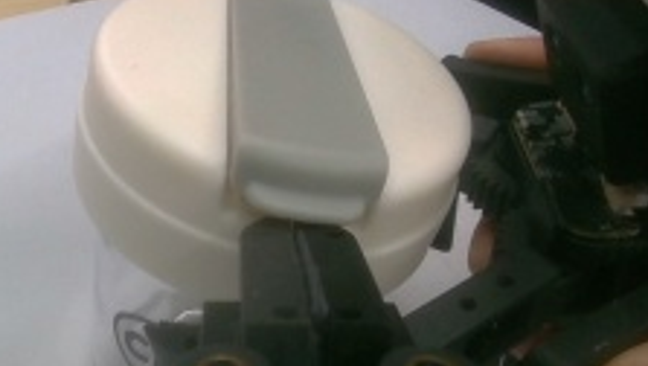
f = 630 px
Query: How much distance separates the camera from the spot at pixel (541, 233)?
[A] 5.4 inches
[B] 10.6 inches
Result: A
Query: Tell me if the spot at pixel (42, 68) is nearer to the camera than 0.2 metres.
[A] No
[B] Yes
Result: A
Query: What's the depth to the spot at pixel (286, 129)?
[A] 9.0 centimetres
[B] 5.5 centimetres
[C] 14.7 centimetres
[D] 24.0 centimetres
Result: A
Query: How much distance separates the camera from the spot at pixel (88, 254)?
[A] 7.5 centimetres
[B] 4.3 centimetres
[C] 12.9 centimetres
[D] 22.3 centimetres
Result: D
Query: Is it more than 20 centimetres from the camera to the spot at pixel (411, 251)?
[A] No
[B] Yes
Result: A
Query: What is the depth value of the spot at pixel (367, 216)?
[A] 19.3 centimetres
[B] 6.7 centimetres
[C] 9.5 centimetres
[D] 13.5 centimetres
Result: C
